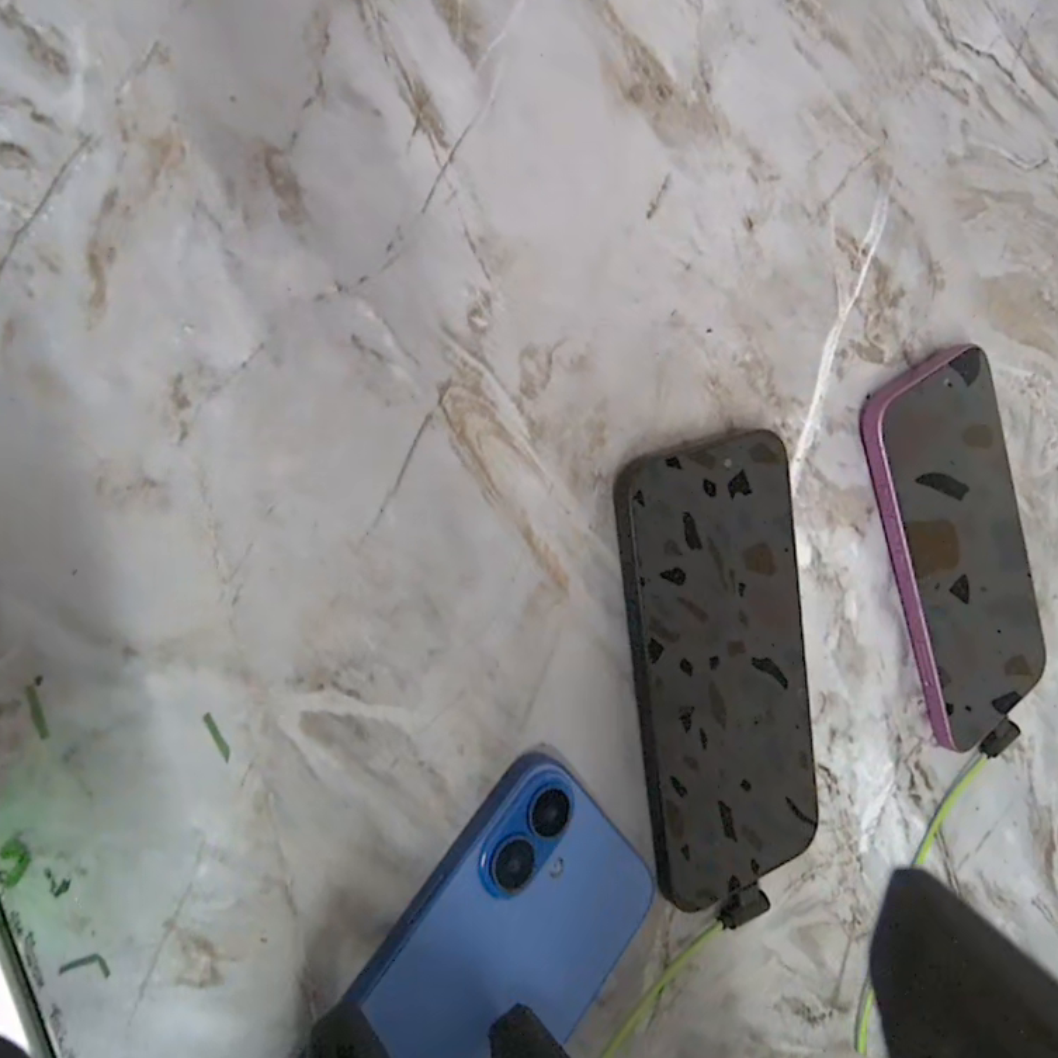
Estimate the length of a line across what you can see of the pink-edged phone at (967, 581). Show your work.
True size ≈ 14.8 cm
Edge pixels: (917, 365), (1001, 722)
Size in pixels = √((1001 − 917)² + (722 − 365)²) = 367 px
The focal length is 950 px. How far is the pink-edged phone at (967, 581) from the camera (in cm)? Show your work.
Distance = focal length × true size ÷ size in pixels = 950 × 14.8 ÷ 367 = 38.3 cm
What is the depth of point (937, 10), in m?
0.380
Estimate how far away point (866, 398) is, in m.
0.362
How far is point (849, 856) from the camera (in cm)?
36.1
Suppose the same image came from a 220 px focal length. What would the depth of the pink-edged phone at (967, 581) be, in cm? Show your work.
Distance = focal length × true size ÷ size in pixels = 220 × 14.8 ÷ 367 = 8.9 cm
